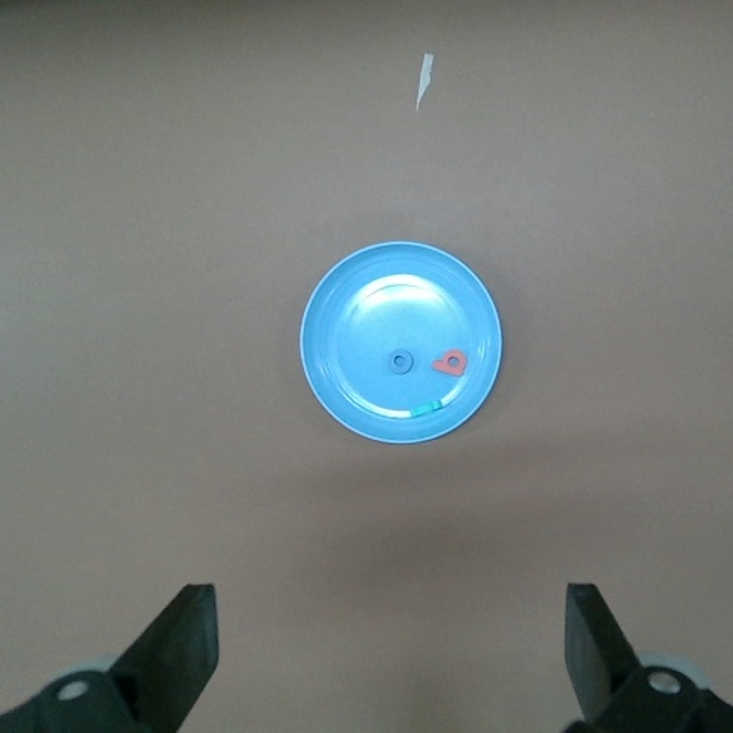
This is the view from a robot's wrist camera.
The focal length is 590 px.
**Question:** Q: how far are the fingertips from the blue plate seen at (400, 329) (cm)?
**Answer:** roughly 44.8 cm

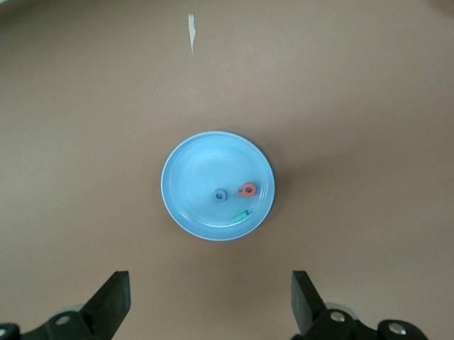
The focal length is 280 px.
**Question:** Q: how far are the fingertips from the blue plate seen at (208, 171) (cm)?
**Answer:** roughly 33.4 cm

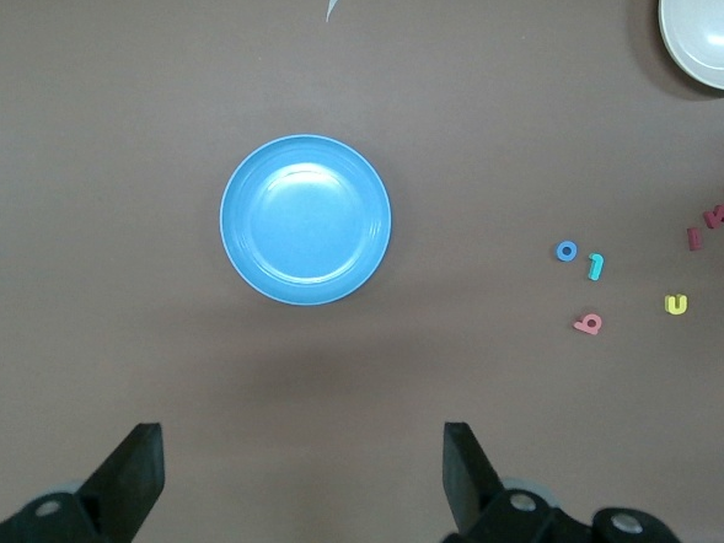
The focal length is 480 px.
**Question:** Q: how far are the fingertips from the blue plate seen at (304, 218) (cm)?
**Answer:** roughly 42.0 cm

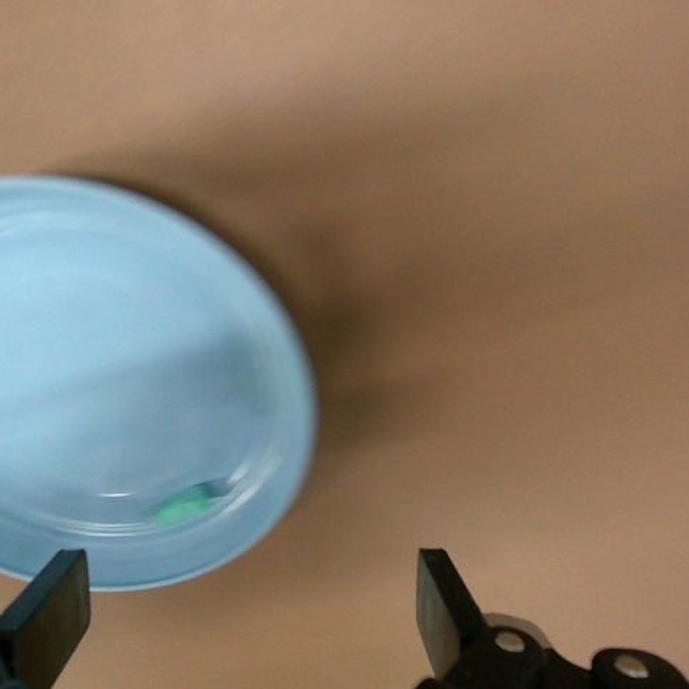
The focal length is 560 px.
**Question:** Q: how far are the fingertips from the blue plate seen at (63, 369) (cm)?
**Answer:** roughly 13.0 cm

